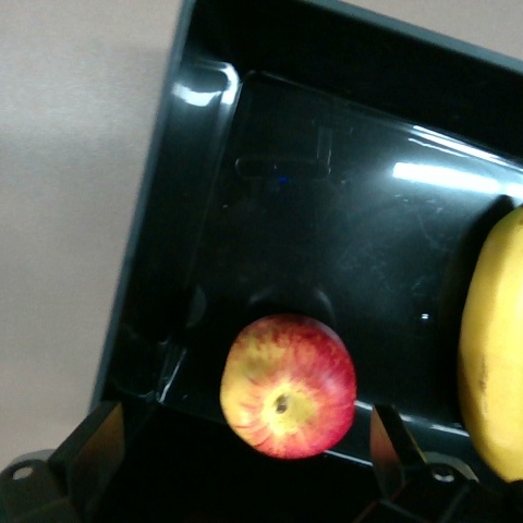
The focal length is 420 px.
Q: Sideways bump of the banana with the gripper: trailing edge is right or left, camera view?
A: left
Q: Would pushing the banana to the left, as seen from the camera, move it toward the apple?
A: yes
Q: Reading the photo row by row from the top, which of the apple or the banana would you reach first?
A: the banana
Q: Calling sorted(objects, key=lambda o: o.y) on pixel coordinates with y pointing down, which is first, the banana or the apple?
A: the banana
